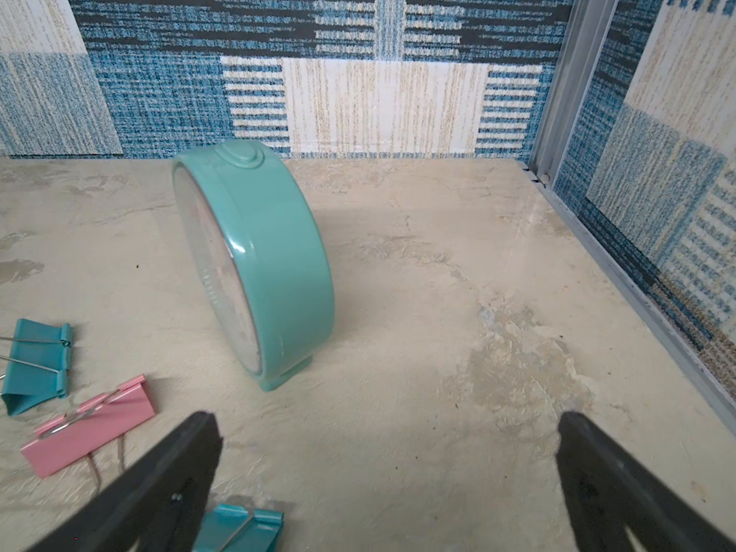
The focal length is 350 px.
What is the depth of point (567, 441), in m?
0.092
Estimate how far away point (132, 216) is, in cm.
34.3
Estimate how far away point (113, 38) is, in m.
0.392
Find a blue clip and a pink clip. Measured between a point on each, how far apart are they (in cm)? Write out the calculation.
Blue clip: pixel (38, 360), depth ≈ 21.2 cm
Pink clip: pixel (118, 410), depth ≈ 19.1 cm
Difference in the image plane ≈ 6.7 cm
Depth difference = 21.2 - 19.1 = 2.1 cm
Straight-line distance = sqrt(difference in the image plane^2 + depth difference^2) = sqrt(6.7^2 + 2.1^2) = 7.0 cm
